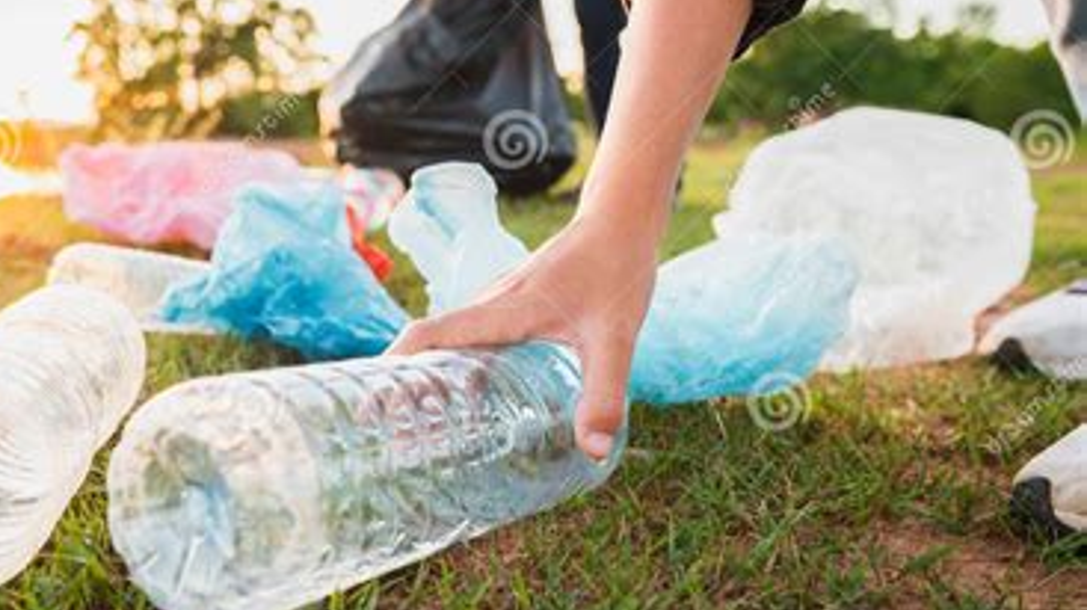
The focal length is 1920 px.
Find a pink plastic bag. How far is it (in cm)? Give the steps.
Position in the image: (164, 188)
Edges: (63, 196), (303, 173)
Apparent span = √((303 - 63)² + (196 - 173)²) = 241 px
Physical span ≈ 25.4 cm
Depth = focal length · physical span / apparent span = 1920 · 25.4 / 241 = 202.4 cm
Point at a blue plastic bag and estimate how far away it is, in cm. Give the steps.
Position in the image: (291, 276)
Edges: (214, 253), (407, 318)
Apparent span = √((407 - 214)² + (318 - 253)²) = 204 px
Physical span ≈ 15.7 cm
Depth = focal length · physical span / apparent span = 1920 · 15.7 / 204 = 147.8 cm
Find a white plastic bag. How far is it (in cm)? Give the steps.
Position in the image: (898, 223)
Edges: (756, 149), (1017, 282)
Apparent span = √((1017 - 756)² + (282 - 149)²) = 293 px
Physical span ≈ 24.4 cm
Depth = focal length · physical span / apparent span = 1920 · 24.4 / 293 = 159.9 cm
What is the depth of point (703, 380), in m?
1.35
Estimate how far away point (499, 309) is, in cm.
109.2
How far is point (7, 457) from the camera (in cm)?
111.8
